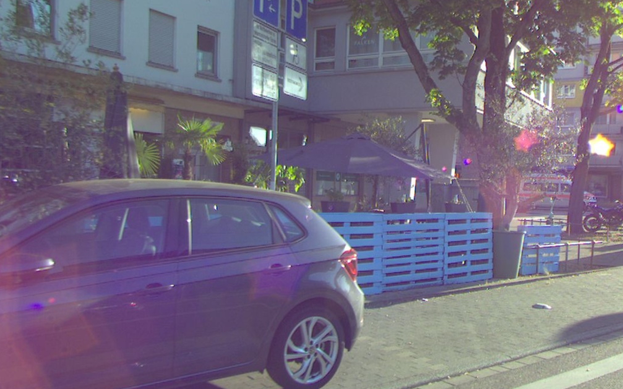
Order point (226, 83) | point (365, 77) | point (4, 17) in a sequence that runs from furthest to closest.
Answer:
point (365, 77) → point (226, 83) → point (4, 17)

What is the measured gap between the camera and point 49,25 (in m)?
5.59

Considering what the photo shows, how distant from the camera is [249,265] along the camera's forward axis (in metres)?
4.13

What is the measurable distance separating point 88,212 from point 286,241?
133cm

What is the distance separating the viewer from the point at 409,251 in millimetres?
8223

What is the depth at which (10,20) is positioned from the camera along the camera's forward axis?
5.30 meters

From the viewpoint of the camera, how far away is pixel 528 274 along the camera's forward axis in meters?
9.56

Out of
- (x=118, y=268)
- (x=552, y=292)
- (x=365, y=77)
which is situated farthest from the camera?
(x=365, y=77)

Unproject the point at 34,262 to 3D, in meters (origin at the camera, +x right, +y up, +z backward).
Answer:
(-1.43, -0.34, -3.31)

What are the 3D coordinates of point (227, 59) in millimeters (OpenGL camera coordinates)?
(-2766, 4302, -20608)

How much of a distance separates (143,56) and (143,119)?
5.64 ft

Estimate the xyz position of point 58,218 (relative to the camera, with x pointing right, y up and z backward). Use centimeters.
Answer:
(-143, -13, -360)

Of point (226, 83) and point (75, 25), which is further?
point (226, 83)

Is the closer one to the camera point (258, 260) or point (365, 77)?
point (258, 260)

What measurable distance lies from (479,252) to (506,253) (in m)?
0.58

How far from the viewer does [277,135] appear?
26.1 metres

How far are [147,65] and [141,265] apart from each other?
1513 cm

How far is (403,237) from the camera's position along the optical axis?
8.53 metres

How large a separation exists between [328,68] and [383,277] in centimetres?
1749

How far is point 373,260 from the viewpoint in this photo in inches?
309

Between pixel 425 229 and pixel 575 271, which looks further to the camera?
pixel 575 271

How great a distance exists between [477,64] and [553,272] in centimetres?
357

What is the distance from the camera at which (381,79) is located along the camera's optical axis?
22912 mm
